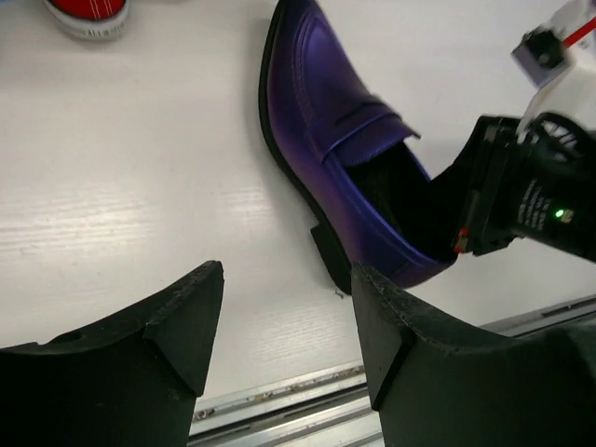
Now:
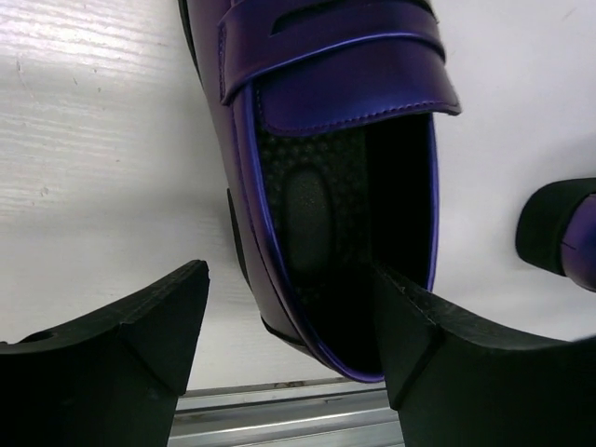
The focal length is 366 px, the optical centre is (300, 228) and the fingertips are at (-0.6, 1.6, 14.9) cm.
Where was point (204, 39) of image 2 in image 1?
[293, 149]
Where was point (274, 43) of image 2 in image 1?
[338, 130]
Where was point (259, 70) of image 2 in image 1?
[334, 143]
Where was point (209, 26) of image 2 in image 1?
[294, 143]
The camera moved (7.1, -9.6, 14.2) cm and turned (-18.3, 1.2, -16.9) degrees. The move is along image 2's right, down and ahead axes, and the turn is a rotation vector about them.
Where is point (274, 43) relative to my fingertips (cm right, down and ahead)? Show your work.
Same point in image 1: (338, 130)
Lens distortion: small
Corrected for the turn = (338, 130) rotated by (18.3, -1.2, 16.9) degrees = (385, 8)
Disparity in x = 385 - 274 = 111 px
Pixels from centre = 385 - 300 = 85 px
Depth = (focal length · move right - pixels from centre · move ahead) / disparity = (366 · 7.1 - 85 · 14.2) / 111 = (2598.6 - 1207) / 111 = 1391.6 / 111 = 12.5 cm
Right of the camera = (x - centre x) · depth / focal length = (274 - 300) · 12.5 / 366 = -0.9 cm
Down from the camera = (y - centre y) · depth / focal length = (43 - 228) · 12.5 / 366 = -6.3 cm
Offset = (right, down, depth) - fingertips = (-0.9, -6.3, 12.5) - (-0.6, 1.6, 14.9) = (-0.3, -7.9, -2.4) cm
Between the fingers? no
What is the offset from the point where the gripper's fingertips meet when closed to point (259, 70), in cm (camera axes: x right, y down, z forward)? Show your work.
Same point in image 1: (334, 143)
Lens distortion: small
Corrected for the turn = (334, 143) rotated by (18.3, -1.2, 16.9) degrees = (375, 22)
Disparity in x = 375 - 259 = 116 px
Pixels from centre = 375 - 300 = 75 px
Depth = (focal length · move right - pixels from centre · move ahead) / disparity = (366 · 7.1 - 75 · 14.2) / 116 = (2598.6 - 1065) / 116 = 1533.6 / 116 = 13.2 cm
Right of the camera = (x - centre x) · depth / focal length = (259 - 300) · 13.2 / 366 = -1.5 cm
Down from the camera = (y - centre y) · depth / focal length = (70 - 228) · 13.2 / 366 = -5.7 cm
Offset = (right, down, depth) - fingertips = (-1.5, -5.7, 13.2) - (-0.6, 1.6, 14.9) = (-0.9, -7.3, -1.7) cm
Between the fingers? no
